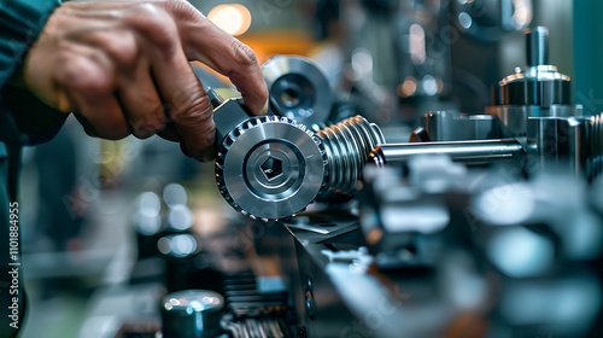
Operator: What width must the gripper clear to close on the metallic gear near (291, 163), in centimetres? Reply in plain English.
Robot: The physical width of the metallic gear near (291, 163) comes out to 4.5 centimetres.
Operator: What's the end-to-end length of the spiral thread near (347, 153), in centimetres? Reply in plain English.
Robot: The real-world length of the spiral thread near (347, 153) comes to approximately 4.3 centimetres.
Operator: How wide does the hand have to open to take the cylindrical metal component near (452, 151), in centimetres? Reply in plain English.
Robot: The true width of the cylindrical metal component near (452, 151) is 0.8 centimetres.
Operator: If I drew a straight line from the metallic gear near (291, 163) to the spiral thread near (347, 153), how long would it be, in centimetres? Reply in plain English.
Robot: The segment joining the metallic gear near (291, 163) and the spiral thread near (347, 153) has a length of 3.5 centimetres.
